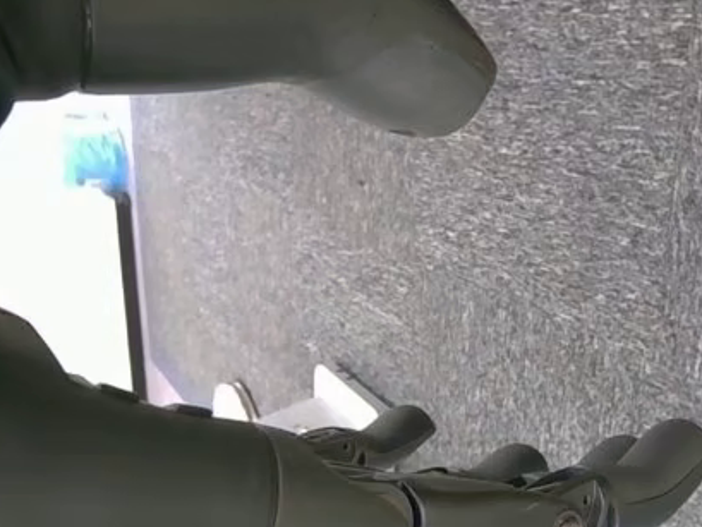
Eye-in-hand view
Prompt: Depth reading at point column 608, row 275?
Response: 0.58 m

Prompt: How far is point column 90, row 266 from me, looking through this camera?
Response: 1.76 m

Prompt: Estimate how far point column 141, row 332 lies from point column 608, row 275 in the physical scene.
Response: 1.41 m

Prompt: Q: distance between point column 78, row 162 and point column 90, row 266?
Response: 0.22 m

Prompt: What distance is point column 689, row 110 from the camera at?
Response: 0.51 m

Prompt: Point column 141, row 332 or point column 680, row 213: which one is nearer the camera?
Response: point column 680, row 213

